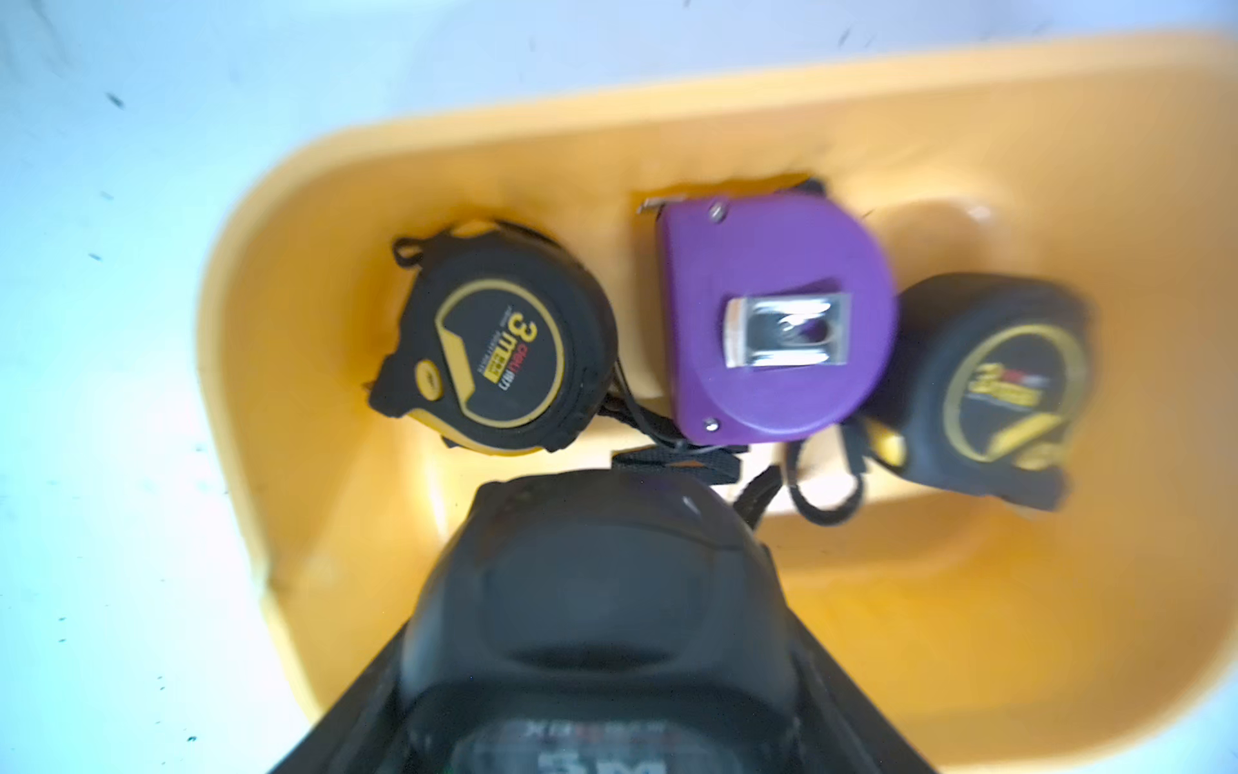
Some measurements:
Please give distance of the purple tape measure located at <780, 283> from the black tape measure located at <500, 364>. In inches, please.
3 inches or so.
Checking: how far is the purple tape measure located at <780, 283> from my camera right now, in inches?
It's roughly 5 inches from the lens.
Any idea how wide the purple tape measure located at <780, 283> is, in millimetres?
Around 64 millimetres, I'd say.
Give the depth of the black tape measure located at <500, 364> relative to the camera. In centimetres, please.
About 12 centimetres from the camera.
